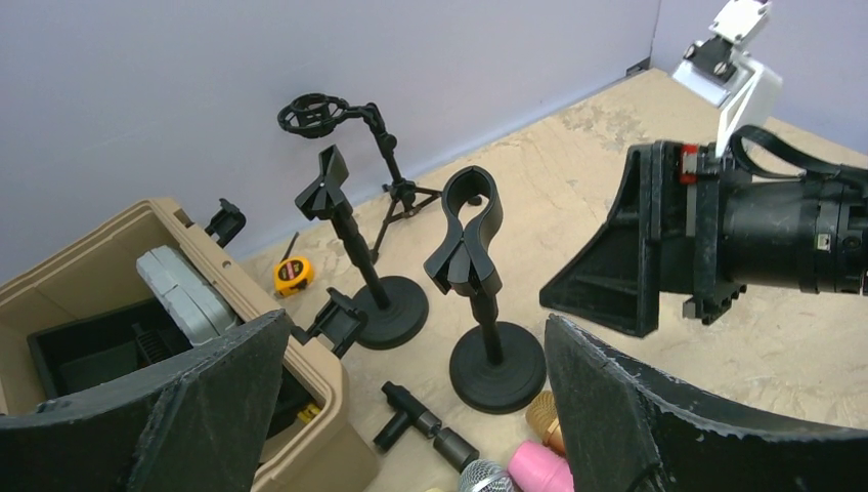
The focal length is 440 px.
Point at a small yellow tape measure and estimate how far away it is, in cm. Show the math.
Location: (294, 271)
Opposite edges: (273, 272), (306, 258)
Size in the image = √((306 − 273)² + (272 − 258)²) = 36 px
Actual size ≈ 5.2 cm
Depth = focal length × actual size ÷ size in the image = 440 × 5.2 ÷ 36 = 63.6 cm
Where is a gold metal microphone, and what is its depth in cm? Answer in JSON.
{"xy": [540, 415], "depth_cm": 41.7}
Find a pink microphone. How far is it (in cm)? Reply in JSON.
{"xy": [528, 472], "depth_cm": 38.7}
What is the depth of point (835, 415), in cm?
40.3
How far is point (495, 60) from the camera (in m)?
0.740
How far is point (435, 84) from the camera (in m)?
0.717
